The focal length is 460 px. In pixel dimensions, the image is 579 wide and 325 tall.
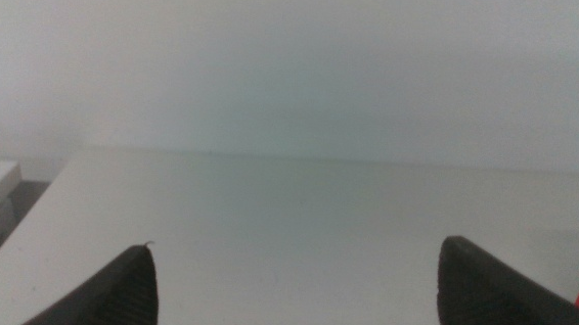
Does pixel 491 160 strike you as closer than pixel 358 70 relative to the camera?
No

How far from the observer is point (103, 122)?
24.31 inches

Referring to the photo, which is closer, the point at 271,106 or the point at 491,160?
the point at 271,106

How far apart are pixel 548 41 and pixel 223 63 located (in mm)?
414

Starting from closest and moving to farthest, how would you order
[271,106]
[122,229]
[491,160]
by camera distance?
[122,229] < [271,106] < [491,160]

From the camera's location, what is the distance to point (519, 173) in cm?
66.7

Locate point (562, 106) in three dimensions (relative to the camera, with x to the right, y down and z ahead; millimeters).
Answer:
(370, -76, 634)

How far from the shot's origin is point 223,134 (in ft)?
2.069

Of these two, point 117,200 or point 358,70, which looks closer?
point 117,200

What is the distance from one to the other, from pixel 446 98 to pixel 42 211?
1.663ft

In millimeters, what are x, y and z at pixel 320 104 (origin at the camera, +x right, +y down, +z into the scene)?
(42, -77, 616)

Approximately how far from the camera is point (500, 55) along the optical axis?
59.7cm

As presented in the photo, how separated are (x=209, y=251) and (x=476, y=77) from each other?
41.1 centimetres

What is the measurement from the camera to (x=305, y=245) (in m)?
0.472

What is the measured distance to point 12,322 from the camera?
1.178ft

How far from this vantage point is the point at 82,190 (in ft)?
1.748

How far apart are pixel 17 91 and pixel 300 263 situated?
0.431 metres

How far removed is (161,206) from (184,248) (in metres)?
0.083

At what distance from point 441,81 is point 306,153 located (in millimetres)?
203

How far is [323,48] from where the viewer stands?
1.909ft

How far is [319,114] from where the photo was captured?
24.51 inches

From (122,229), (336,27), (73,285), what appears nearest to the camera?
(73,285)

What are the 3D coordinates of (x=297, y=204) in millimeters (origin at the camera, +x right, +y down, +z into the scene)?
(9, 50, 540)
